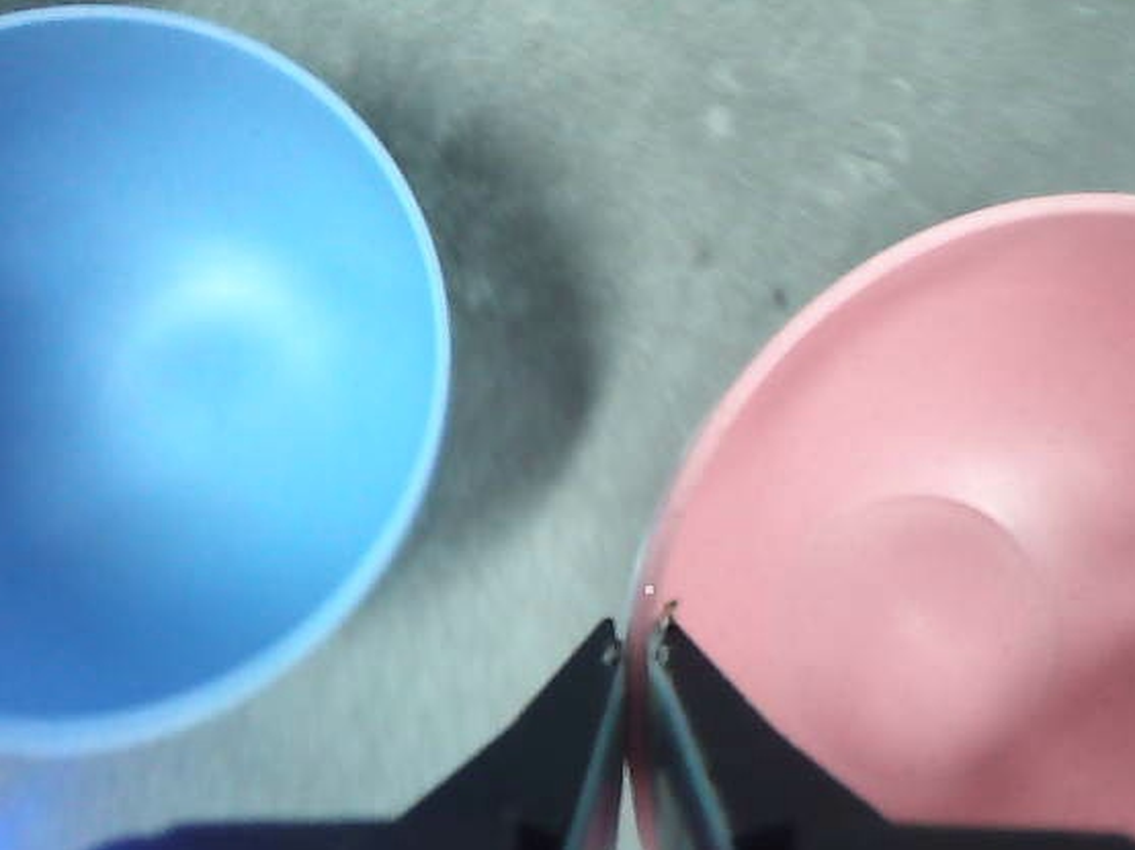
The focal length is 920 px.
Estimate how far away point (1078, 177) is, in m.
0.274
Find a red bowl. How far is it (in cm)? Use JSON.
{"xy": [988, 551], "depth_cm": 17.8}
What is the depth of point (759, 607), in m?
0.166
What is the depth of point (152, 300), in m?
0.241
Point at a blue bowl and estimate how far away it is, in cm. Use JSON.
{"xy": [179, 369], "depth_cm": 24.5}
